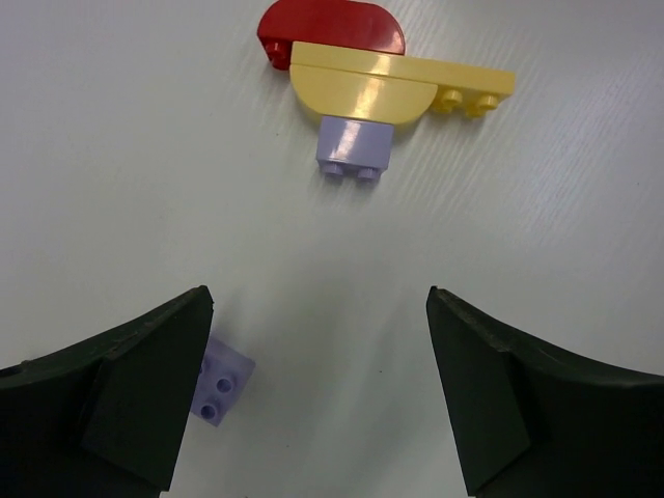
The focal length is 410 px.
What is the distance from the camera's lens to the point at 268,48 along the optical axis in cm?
17.6

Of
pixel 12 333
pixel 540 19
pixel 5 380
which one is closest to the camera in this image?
pixel 5 380

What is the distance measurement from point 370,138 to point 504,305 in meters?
0.112

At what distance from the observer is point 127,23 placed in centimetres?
20.0

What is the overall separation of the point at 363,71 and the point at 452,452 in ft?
0.651

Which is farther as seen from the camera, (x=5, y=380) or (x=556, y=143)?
(x=556, y=143)

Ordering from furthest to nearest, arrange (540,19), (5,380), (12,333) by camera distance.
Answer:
(12,333) → (540,19) → (5,380)

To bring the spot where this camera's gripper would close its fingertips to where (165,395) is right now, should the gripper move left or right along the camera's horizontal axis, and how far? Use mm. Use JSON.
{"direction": "left", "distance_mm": 40}

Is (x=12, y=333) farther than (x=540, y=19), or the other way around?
(x=12, y=333)

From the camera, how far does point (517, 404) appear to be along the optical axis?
0.078 m

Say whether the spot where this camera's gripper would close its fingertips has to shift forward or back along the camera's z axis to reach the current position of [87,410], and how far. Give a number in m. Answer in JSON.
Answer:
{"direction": "back", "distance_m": 0.072}

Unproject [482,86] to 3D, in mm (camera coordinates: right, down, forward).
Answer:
(62, -69, 171)

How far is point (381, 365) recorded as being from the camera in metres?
0.215

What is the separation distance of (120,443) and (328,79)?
14.8cm

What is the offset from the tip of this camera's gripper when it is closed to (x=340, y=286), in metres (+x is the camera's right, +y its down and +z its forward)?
(0.009, 0.001, 0.062)

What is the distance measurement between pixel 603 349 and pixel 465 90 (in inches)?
5.99

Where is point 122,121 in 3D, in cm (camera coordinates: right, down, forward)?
(-10.8, -6.5, 20.4)

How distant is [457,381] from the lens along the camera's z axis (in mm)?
116

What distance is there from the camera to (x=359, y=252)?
20.9cm

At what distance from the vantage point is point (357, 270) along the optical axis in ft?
0.689

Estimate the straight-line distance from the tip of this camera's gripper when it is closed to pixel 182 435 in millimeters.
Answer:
61

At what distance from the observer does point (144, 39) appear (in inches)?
7.89

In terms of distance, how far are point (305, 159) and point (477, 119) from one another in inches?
3.46

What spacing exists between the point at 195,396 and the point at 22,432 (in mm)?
143

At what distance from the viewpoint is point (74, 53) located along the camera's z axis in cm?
20.2

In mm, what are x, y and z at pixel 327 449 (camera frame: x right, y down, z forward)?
(-5, 109, 220)

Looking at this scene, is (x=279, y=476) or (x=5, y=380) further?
(x=279, y=476)
